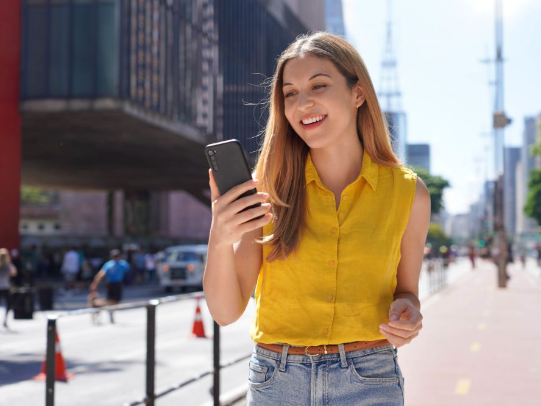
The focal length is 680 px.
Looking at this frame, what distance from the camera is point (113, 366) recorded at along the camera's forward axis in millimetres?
6037

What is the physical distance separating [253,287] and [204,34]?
37.6m

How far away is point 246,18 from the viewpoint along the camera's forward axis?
43.0 meters

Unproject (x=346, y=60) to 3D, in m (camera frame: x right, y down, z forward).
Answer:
(0.26, -0.48, 2.31)

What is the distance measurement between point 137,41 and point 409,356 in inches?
911

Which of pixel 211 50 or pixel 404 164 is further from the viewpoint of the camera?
pixel 211 50

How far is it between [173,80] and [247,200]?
33335 millimetres

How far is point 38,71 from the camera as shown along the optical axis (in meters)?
28.4

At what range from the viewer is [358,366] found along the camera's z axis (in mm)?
2183

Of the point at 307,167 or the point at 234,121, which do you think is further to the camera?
the point at 234,121

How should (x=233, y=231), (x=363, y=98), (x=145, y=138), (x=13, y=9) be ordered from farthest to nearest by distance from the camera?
1. (x=145, y=138)
2. (x=13, y=9)
3. (x=363, y=98)
4. (x=233, y=231)

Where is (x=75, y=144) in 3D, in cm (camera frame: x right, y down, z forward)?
(-1026, -309, 3598)

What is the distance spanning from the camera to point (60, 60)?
95.6 ft

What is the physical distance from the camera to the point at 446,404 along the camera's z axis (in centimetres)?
749

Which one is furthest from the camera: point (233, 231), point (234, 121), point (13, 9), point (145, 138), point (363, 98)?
point (234, 121)

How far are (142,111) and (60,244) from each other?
10.9 m

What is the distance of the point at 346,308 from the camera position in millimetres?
2166

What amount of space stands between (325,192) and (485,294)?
25732 millimetres

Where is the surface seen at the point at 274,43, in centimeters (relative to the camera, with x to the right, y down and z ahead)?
(28, -1104, 4731)

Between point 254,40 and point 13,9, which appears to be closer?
point 13,9

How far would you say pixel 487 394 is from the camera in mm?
7921

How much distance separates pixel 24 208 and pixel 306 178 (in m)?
81.1

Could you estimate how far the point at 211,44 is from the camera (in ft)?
128
